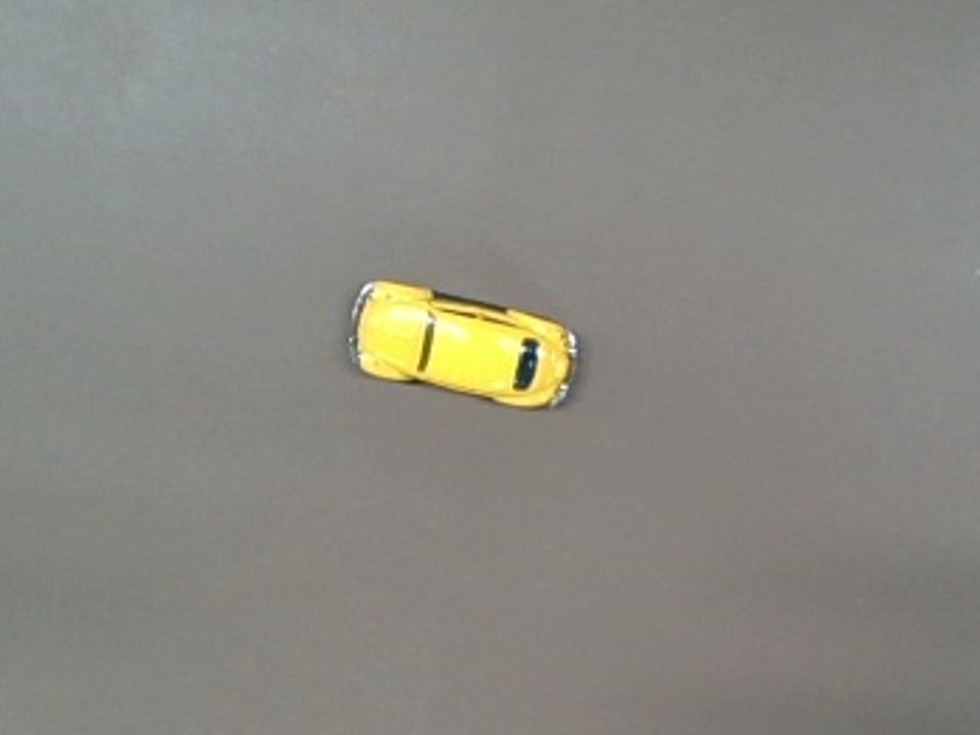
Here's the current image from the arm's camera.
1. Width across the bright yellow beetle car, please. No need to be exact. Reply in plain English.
The physical width of the bright yellow beetle car comes out to 4 cm.
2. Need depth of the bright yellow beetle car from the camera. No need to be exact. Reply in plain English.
Along the camera's viewing axis, the bright yellow beetle car is 53 cm out.
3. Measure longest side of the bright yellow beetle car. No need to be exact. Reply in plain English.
At full length, the bright yellow beetle car measures close to 11 cm.
